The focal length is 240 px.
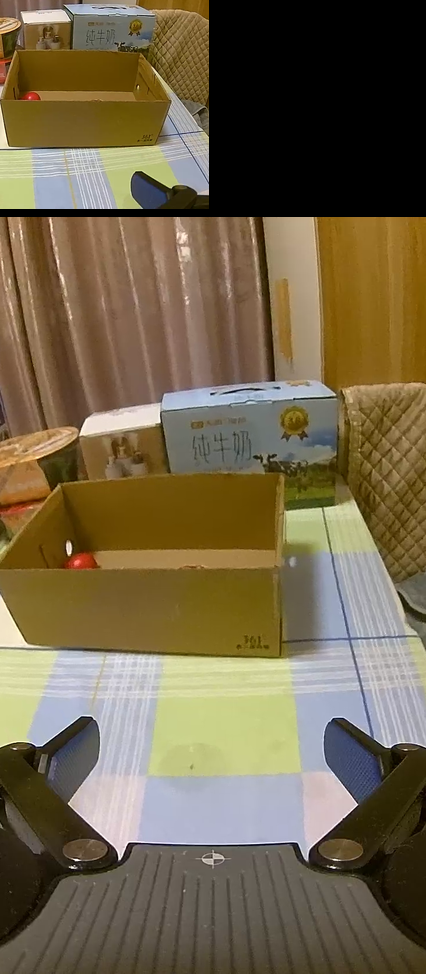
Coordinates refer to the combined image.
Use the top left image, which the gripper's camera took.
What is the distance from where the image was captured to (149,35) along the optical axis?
752 millimetres

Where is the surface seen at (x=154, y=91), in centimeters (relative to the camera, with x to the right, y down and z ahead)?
(11.7, -3.1, 54.2)

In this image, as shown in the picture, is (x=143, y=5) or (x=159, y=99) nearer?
(x=159, y=99)

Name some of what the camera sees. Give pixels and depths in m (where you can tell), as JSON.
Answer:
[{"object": "cardboard box", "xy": [85, 117], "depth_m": 0.454}, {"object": "red ball", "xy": [29, 96]}]

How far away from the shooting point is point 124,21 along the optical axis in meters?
0.685

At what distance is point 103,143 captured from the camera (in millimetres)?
514

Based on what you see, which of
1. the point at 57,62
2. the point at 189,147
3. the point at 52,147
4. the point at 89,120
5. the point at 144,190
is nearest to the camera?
the point at 144,190

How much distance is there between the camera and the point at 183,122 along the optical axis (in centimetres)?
63.5

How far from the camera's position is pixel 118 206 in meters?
0.409

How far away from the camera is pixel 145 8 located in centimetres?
84.7

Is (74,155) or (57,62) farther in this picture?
(57,62)

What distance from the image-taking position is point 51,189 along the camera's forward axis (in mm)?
416

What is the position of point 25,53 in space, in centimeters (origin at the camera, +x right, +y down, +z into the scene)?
(-19.7, -13.1, 56.8)

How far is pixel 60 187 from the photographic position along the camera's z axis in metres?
0.424

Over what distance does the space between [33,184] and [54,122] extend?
127 mm

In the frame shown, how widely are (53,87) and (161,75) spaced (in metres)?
0.483

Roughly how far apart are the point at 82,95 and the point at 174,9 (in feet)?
1.808

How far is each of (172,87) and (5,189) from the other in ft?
2.721
